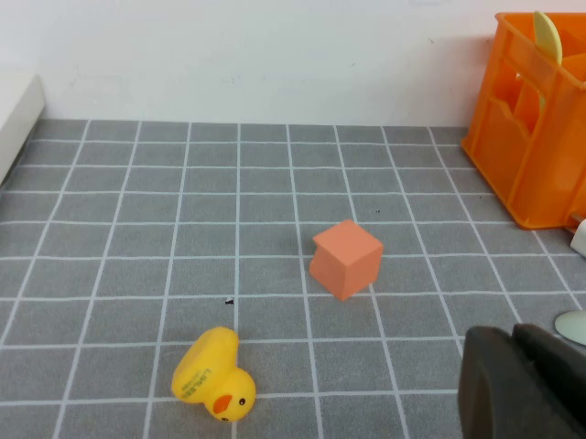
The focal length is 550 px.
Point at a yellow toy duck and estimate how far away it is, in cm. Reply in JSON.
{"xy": [214, 378], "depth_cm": 30.0}
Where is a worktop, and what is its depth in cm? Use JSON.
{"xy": [137, 230], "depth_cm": 44.3}
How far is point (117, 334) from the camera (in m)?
0.364
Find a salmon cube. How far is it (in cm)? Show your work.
Pixel: (346, 258)
Edges: (323, 286), (366, 231)
Apparent size = √((366 - 323)² + (286 - 231)²) = 70 px
Real size ≈ 5.0 cm
Depth = focal length × real size / apparent size = 550 × 5.0 / 70 = 39.3 cm
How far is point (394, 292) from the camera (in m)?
0.418
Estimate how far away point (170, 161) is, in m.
0.519
